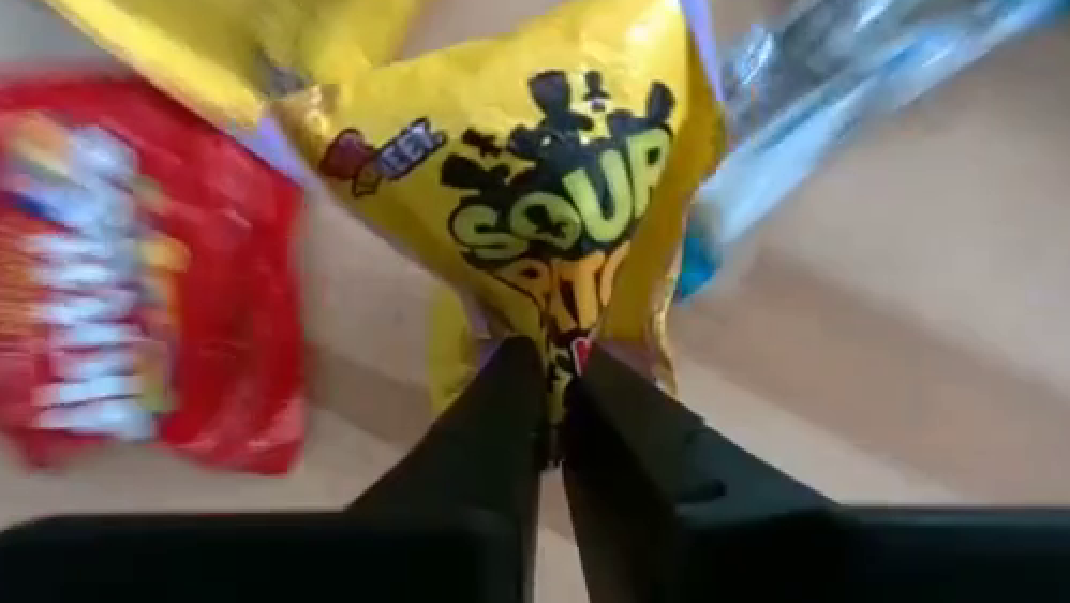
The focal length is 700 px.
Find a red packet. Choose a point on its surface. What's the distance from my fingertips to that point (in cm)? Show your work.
Where the fingertips would meet: at (556, 364), depth ≈ 10.9 cm
Red packet: at (112, 301), depth ≈ 12.9 cm
Forward = object depth - fingertip depth = 12.9 - 10.9 = 2.0 cm
Right of the fingertips ≈ -8.1 cm
Down from the fingertips ≈ -0.8 cm
Straight-line distance = √(forward² + right² + down²) = √(2.0² + (-8.1)² + (-0.8)²) = 8.4 cm
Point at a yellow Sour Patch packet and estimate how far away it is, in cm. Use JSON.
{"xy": [541, 215], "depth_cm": 8.8}
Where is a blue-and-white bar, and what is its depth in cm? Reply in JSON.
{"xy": [895, 43], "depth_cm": 12.8}
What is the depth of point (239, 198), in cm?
13.6
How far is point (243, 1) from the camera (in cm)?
12.9
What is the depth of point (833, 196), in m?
0.146
